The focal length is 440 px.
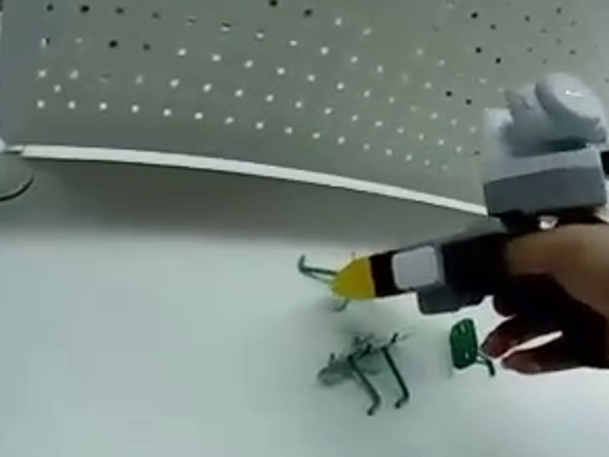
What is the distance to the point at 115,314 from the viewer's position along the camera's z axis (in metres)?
0.239

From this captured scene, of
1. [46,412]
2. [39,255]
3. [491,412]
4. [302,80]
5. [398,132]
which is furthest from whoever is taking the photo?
[398,132]

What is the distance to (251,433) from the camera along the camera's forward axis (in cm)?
21.4

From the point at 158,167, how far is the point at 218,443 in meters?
0.233

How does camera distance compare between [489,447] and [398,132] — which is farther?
[398,132]

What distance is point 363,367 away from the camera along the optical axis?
0.895 ft

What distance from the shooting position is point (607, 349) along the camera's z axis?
0.576 feet

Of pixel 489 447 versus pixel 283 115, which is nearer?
pixel 489 447

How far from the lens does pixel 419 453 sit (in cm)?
23.6

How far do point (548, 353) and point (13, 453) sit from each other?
294 mm

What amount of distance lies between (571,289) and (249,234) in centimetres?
22.7

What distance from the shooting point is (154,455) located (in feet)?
0.612

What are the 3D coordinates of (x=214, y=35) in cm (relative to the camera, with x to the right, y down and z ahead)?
(-6.7, -14.0, 28.8)

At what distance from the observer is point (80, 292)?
240mm

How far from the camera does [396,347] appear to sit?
29.7cm

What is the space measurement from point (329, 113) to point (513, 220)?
0.204 m

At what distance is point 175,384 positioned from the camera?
0.724 feet

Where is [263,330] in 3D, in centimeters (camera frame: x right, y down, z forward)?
(-2.7, 6.4, 26.9)

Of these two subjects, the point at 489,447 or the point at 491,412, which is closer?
the point at 489,447

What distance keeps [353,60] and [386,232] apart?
15.9 cm

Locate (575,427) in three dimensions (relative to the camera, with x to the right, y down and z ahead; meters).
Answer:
(0.238, 0.169, 0.298)

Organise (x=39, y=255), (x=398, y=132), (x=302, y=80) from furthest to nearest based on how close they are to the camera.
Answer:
(x=398, y=132), (x=302, y=80), (x=39, y=255)

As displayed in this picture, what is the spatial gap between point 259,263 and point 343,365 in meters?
0.095
